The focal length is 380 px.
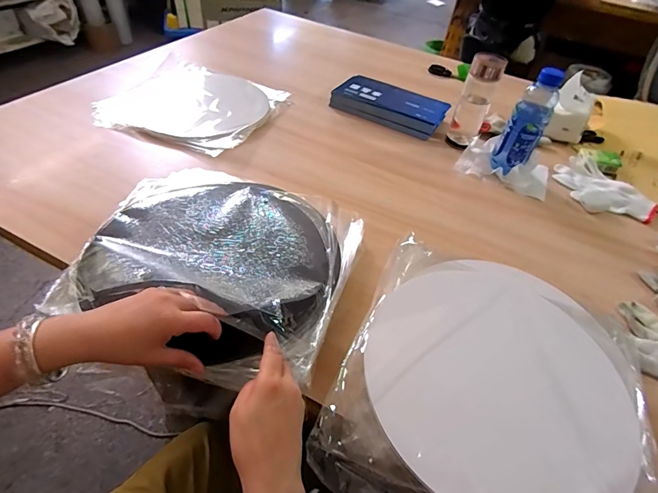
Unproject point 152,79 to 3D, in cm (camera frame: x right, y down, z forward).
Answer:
(-41.2, -39.1, 88.8)

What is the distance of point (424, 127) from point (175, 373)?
2.355 feet

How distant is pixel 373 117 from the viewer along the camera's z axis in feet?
2.930

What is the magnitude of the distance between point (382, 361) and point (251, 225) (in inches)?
10.22

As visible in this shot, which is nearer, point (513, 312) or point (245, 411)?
point (245, 411)

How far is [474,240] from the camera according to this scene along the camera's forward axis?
2.196ft

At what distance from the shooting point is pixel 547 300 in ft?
1.738

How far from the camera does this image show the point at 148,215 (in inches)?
21.04

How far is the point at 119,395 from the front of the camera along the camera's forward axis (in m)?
1.153

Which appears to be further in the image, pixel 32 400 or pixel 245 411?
pixel 32 400

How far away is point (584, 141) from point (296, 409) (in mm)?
981

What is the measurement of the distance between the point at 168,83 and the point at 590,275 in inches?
36.92

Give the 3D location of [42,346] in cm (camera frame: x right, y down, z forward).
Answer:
(-24.2, 8.5, 32.2)

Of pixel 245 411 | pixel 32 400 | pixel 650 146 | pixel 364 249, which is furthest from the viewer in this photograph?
pixel 32 400

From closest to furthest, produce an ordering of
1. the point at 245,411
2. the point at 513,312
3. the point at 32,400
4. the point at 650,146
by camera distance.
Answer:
the point at 245,411 < the point at 513,312 < the point at 650,146 < the point at 32,400

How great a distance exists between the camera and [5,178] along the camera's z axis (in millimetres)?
641

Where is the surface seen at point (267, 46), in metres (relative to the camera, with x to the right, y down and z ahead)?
(-0.191, -0.620, 1.181)

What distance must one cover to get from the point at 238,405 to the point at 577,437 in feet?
1.167

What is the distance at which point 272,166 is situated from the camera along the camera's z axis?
0.737 meters

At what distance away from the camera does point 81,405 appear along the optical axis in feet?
3.678

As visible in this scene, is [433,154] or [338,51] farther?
[338,51]

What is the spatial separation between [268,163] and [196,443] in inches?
20.59

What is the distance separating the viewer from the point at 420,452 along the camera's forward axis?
375mm
